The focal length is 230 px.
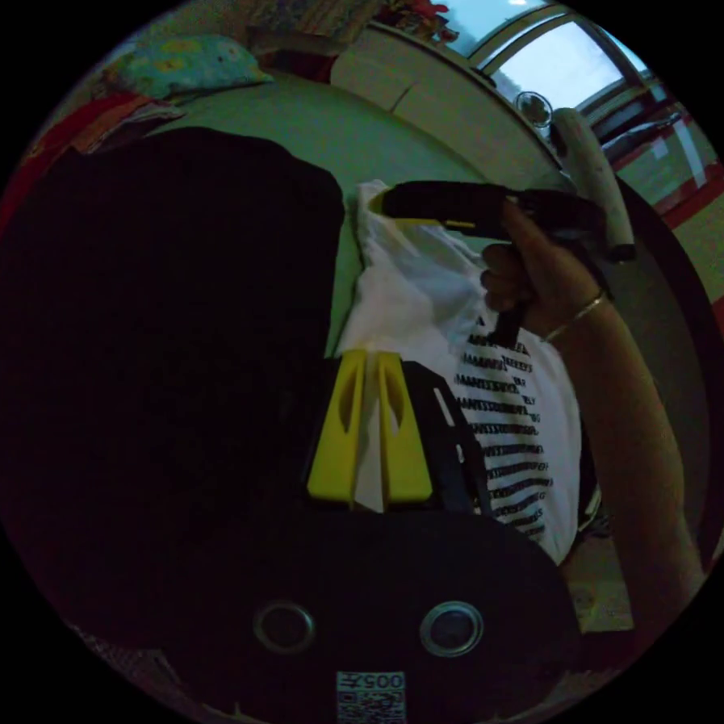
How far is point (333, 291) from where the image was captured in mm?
238

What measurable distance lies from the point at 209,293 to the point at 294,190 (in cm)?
13.9

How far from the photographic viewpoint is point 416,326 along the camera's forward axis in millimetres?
280

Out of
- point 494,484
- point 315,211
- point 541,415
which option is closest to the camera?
point 315,211

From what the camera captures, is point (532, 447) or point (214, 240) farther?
point (532, 447)

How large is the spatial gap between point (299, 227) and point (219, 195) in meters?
0.082

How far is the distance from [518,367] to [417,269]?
1.045 ft

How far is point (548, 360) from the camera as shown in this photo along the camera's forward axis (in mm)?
486

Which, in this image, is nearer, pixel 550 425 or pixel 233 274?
pixel 233 274

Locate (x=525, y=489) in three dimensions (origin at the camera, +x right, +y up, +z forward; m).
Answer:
(0.316, -0.247, 0.326)

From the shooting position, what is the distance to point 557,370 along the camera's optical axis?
0.485 metres

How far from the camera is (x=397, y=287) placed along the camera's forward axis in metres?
0.275

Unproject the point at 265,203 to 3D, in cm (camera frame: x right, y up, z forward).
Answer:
(-8.8, 14.2, 16.5)

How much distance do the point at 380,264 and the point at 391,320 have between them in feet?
0.257

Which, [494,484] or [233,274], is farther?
[494,484]

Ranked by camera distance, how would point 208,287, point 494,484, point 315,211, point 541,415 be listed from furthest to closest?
point 541,415
point 494,484
point 315,211
point 208,287

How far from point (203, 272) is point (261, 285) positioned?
46mm

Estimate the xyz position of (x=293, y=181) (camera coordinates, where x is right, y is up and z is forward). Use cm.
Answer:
(-7.3, 18.5, 18.5)

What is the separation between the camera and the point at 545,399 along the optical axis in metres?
0.433

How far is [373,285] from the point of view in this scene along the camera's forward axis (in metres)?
0.257

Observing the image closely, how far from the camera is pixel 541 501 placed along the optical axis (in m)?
0.330

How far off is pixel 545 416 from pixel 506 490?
0.233 meters

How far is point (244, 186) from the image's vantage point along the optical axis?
150 millimetres
